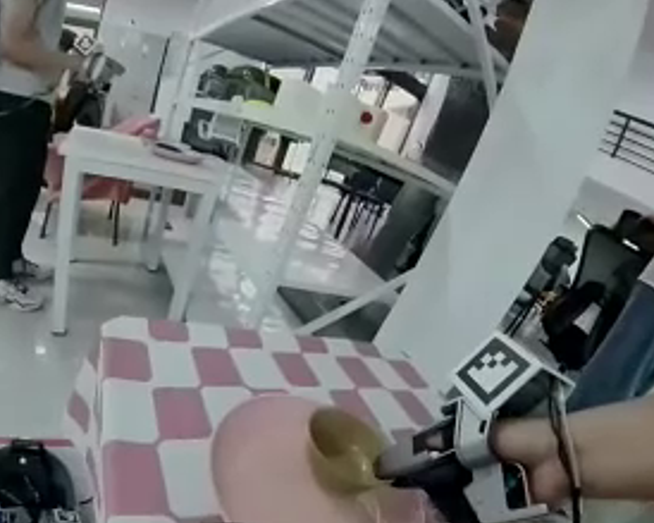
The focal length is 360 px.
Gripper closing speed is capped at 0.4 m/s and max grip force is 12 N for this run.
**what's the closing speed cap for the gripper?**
0.4 m/s

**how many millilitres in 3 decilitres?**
300 ml

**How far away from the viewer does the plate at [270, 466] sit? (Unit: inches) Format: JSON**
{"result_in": 13.7}

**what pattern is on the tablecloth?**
pink and white checks

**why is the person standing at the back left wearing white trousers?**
The trousers on the person at the back left are dark, not white.

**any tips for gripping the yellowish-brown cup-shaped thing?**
grip gently and keep it steady

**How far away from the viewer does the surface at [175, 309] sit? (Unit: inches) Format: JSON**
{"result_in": 56.7}

